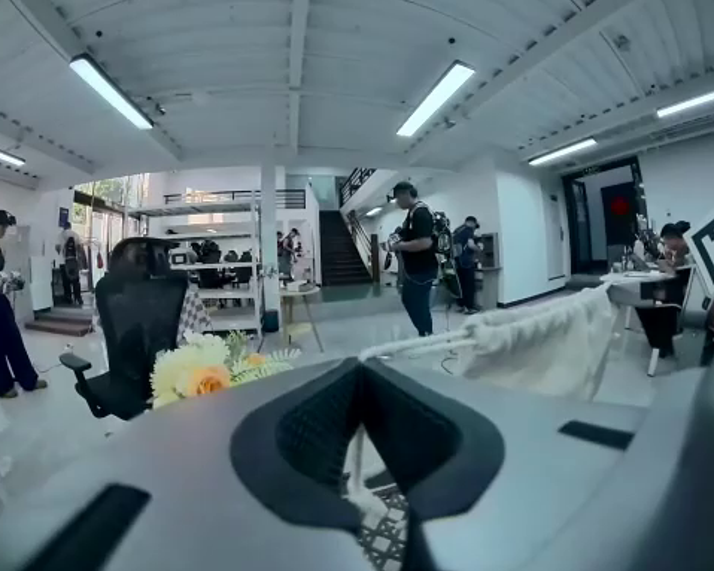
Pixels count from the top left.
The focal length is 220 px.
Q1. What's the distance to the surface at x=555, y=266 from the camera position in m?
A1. 3.88

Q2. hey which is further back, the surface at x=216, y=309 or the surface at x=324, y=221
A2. surface at x=324, y=221

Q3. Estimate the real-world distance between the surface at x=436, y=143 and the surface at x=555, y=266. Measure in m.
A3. 3.69

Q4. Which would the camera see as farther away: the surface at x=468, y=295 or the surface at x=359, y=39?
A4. surface at x=468, y=295

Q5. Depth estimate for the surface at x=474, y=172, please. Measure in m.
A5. 3.53

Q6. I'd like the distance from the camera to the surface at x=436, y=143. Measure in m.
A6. 2.85

